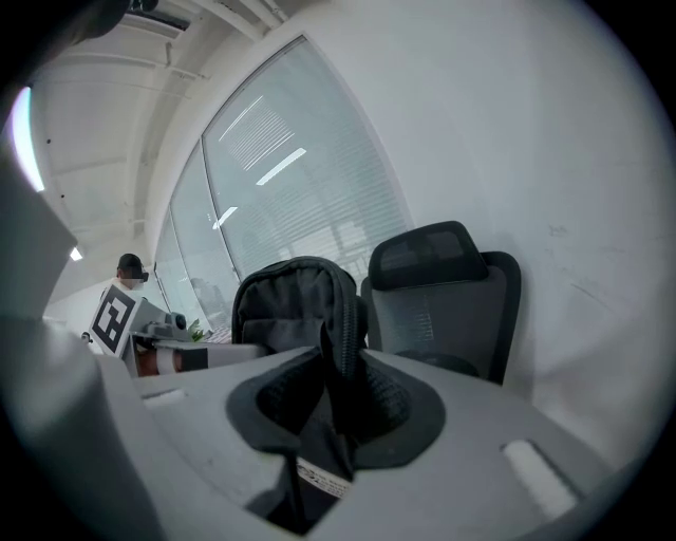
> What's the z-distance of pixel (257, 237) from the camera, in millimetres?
854 millimetres
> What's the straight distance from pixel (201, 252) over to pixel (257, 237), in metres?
0.796 metres
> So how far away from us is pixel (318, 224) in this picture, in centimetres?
70.1 centimetres
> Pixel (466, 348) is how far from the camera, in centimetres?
35.2 centimetres
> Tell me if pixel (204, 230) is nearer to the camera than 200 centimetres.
Yep
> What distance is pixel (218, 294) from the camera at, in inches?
47.3 inches
